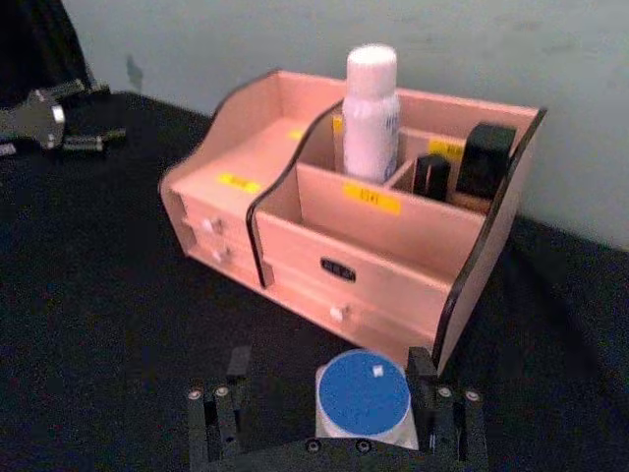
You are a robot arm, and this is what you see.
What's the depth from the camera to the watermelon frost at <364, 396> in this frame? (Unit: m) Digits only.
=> 0.211
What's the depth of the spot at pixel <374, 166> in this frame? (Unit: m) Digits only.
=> 0.304
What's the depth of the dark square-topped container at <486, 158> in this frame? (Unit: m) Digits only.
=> 0.250
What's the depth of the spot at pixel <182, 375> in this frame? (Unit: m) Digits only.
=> 0.305
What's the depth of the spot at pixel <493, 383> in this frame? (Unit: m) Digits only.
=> 0.274
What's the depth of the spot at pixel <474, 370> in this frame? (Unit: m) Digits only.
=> 0.284
